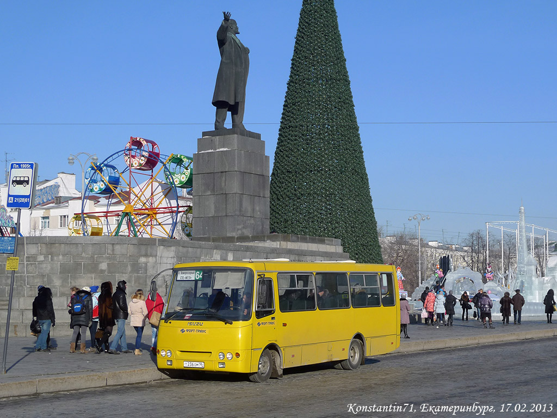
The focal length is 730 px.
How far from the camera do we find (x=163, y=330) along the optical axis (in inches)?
523

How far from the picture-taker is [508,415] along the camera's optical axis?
364 inches

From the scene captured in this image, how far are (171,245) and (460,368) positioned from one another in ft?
32.9

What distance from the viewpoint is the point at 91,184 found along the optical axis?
34.8m

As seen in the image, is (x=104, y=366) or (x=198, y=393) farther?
(x=104, y=366)

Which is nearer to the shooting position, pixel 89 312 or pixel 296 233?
pixel 89 312

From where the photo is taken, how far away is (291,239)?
27.0m

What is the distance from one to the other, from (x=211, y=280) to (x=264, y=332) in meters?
1.34

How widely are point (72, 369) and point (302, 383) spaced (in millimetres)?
4092

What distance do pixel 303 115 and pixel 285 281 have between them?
2155cm

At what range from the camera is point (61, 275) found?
20672 mm

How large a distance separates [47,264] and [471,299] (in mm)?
22116

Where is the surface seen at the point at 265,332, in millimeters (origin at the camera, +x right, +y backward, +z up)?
(-228, -12992, -2198)

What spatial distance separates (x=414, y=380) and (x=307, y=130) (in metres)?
22.4

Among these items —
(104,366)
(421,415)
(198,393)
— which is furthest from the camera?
(104,366)

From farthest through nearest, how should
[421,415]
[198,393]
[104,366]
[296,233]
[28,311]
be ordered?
1. [296,233]
2. [28,311]
3. [104,366]
4. [198,393]
5. [421,415]

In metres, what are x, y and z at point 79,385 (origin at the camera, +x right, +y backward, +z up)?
(-3.28, -12.02, -2.91)

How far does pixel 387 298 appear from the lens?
16844 mm

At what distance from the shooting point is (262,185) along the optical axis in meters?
27.5

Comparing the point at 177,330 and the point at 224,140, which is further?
the point at 224,140

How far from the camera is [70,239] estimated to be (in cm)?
2072

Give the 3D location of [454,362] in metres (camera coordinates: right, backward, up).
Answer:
(4.00, -16.55, -3.48)

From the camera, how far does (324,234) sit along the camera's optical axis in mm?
33312
